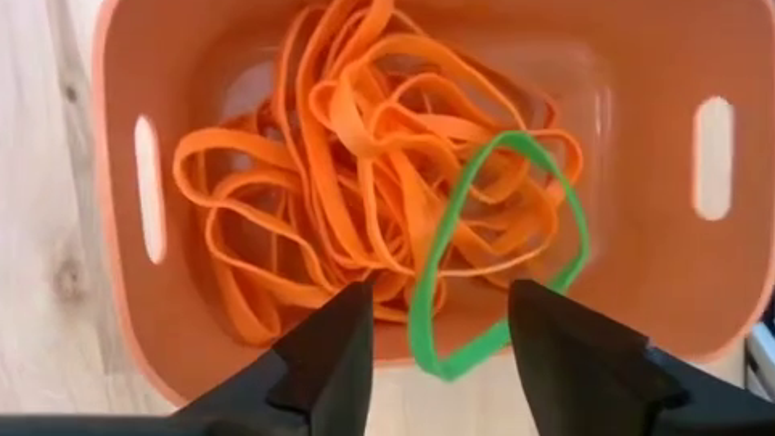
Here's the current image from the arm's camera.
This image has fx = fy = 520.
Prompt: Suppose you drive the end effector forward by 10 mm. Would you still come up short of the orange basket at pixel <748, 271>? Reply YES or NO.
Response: YES

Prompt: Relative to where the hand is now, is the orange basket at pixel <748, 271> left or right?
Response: That's right.

